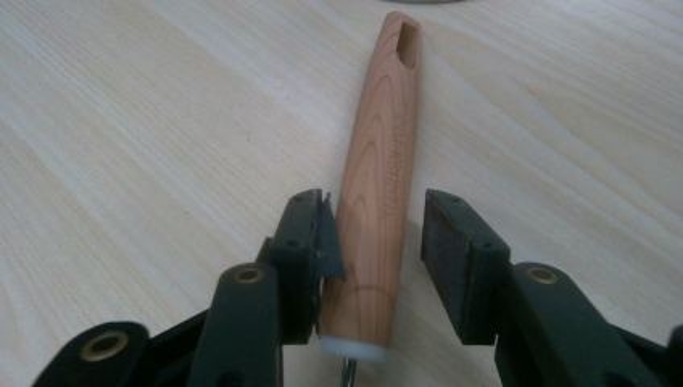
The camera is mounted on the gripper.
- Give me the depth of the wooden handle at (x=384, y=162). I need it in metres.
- Roughly 0.099 metres from the viewpoint.
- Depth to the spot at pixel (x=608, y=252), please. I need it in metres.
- Roughly 0.117 metres from the viewpoint.
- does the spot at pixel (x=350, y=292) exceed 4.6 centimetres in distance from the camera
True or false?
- true
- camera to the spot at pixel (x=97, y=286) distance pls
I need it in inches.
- Estimated at 5.1 inches.
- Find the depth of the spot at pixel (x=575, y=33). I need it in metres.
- The camera is 0.143 metres from the spot at pixel (x=575, y=33).
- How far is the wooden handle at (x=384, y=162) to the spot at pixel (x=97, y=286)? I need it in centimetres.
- Estimated: 11.6 centimetres.
